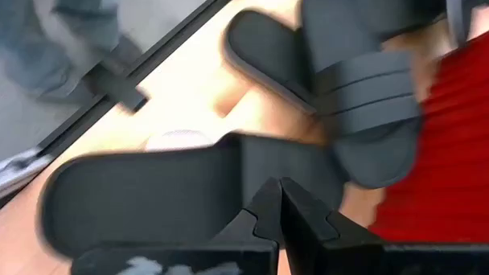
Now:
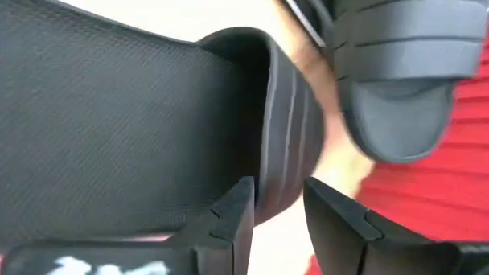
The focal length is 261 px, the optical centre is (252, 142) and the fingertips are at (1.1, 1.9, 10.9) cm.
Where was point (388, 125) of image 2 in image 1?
[368, 161]
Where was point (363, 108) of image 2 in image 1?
[343, 155]
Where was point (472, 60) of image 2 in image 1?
[412, 106]
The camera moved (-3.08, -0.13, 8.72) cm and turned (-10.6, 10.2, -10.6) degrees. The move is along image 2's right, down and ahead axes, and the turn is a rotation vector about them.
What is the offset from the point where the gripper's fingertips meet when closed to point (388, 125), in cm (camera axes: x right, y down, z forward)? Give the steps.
In image 1: (368, 161)
Lens distortion: small
Without the rotation = (368, 161) rotated by (10.6, -10.2, 10.6) degrees = (315, 129)
Shift in x = 315 - 388 = -73 px
Pixels from centre = 315 - 252 = 63 px
Depth = (focal length × move right - pixels from centre × move ahead) / shift = (261 × (-3.08) - 63 × 8.72) / (-73) = (-803.88 - 549.36) / (-73) = -1353.24 / (-73) = 18.5 cm
Right of the camera = (x - centre x) × depth / focal length = (388 - 252) × 18.5 / 261 = 9.6 cm
Down from the camera = (y - centre y) × depth / focal length = (125 - 142) × 18.5 / 261 = -1.2 cm
From the fingertips = (right, down, depth) - fingertips = (9.6, -1.2, 18.5) - (1.1, 1.9, 10.9) = (8.5, -3.1, 7.6) cm
If I closed now, would that point be between the fingertips? no
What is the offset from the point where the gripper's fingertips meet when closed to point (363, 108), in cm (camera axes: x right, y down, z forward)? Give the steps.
In image 1: (343, 155)
Lens distortion: small
Without the rotation = (343, 155) rotated by (10.6, -10.2, 10.6) degrees = (294, 119)
Shift in x = 294 - 363 = -69 px
Pixels from centre = 294 - 252 = 42 px
Depth = (focal length × move right - pixels from centre × move ahead) / shift = (261 × (-3.08) - 42 × 8.72) / (-69) = (-803.88 - 366.24) / (-69) = -1170.12 / (-69) = 17.0 cm
Right of the camera = (x - centre x) × depth / focal length = (363 - 252) × 17.0 / 261 = 7.2 cm
Down from the camera = (y - centre y) × depth / focal length = (108 - 142) × 17.0 / 261 = -2.2 cm
From the fingertips = (right, down, depth) - fingertips = (7.2, -2.2, 17.0) - (1.1, 1.9, 10.9) = (6.1, -4.1, 6.1) cm
If I closed now, would that point be between the fingertips? no
